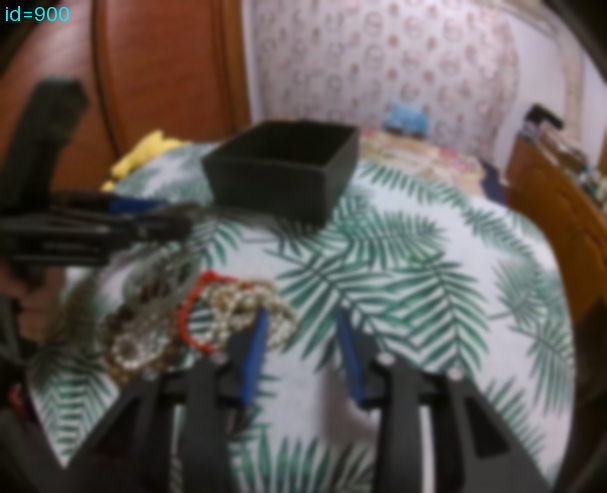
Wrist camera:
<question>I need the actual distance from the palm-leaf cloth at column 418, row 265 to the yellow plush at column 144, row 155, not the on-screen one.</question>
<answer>0.771 metres</answer>
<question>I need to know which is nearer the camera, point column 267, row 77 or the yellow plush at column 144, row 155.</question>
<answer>The yellow plush at column 144, row 155</answer>
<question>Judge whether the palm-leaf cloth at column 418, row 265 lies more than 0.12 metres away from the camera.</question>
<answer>Yes</answer>
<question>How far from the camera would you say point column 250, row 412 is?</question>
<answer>0.108 metres</answer>
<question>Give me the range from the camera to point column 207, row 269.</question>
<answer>0.180 metres</answer>
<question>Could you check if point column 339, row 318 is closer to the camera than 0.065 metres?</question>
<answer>No</answer>
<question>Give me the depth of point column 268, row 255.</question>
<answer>0.187 metres</answer>
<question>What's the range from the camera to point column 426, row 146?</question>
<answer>1.082 metres</answer>
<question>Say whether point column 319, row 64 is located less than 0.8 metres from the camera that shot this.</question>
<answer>No</answer>
